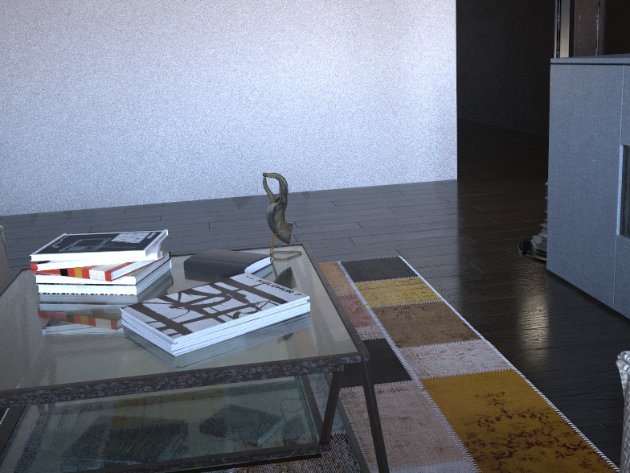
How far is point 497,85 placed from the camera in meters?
7.88

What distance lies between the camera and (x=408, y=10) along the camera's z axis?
15.3 ft

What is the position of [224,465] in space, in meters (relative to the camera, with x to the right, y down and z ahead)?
(-0.16, 0.41, 1.29)

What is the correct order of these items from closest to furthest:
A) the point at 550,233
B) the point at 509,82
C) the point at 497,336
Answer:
1. the point at 497,336
2. the point at 550,233
3. the point at 509,82

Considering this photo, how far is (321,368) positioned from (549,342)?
1.23 m

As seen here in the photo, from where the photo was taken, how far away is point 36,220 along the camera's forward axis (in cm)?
437

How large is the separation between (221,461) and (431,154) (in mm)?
3886

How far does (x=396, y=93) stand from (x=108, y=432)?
373 centimetres

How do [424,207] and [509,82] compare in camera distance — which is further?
[509,82]

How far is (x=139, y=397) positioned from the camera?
61.5 inches

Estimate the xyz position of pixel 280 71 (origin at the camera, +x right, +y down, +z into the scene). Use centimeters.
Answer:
(-22, -108, 462)

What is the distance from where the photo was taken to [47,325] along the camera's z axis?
1.43 metres

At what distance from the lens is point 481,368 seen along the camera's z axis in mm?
2054

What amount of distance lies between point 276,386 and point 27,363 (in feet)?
1.80

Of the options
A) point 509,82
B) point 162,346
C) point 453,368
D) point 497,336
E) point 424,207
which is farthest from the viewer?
point 509,82

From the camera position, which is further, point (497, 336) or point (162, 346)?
point (497, 336)

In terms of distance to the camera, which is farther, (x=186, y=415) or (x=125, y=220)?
(x=125, y=220)

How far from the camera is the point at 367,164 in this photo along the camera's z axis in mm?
4860

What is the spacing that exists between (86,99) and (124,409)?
3382 millimetres

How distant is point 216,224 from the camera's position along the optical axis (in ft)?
13.2

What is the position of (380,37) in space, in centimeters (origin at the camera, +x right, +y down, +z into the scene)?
(43, -131, 467)

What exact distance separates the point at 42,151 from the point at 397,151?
234 cm

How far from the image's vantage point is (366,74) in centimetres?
471
